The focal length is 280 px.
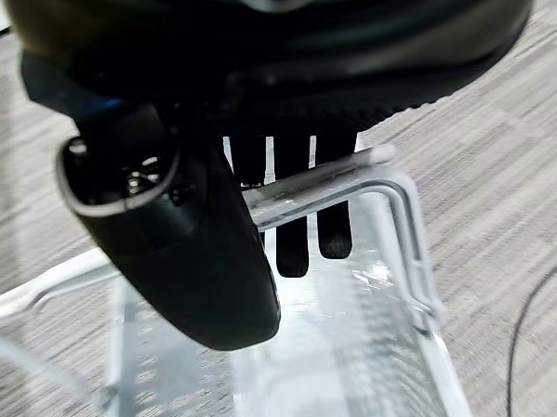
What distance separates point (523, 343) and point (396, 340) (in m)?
0.432

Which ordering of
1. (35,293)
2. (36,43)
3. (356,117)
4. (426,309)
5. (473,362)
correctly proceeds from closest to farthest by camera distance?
1. (36,43)
2. (356,117)
3. (35,293)
4. (426,309)
5. (473,362)

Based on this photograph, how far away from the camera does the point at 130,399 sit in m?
0.213

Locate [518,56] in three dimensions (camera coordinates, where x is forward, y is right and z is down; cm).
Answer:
(97.4, 79.9, -50.7)

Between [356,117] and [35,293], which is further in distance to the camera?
[35,293]

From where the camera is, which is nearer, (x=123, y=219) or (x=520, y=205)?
(x=123, y=219)

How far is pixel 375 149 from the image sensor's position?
94mm

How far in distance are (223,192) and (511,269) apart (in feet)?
2.364

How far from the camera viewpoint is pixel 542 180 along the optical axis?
683 mm

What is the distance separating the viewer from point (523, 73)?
0.918 meters

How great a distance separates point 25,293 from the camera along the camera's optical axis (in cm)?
13.5

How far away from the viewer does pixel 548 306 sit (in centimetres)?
52.6

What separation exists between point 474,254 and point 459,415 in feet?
1.743

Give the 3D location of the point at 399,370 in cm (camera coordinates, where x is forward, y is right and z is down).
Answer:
(25.0, 10.9, 14.7)

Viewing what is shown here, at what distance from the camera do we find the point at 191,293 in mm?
63

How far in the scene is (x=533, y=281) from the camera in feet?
1.821

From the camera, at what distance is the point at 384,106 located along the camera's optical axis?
6.3cm

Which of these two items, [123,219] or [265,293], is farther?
[265,293]

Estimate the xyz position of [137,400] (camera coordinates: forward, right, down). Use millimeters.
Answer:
(216, -115, 156)

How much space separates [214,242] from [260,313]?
0.105 ft

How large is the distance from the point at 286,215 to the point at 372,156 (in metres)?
0.034

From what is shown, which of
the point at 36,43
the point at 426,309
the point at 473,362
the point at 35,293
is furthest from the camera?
the point at 473,362

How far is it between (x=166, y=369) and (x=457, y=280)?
1.944 feet
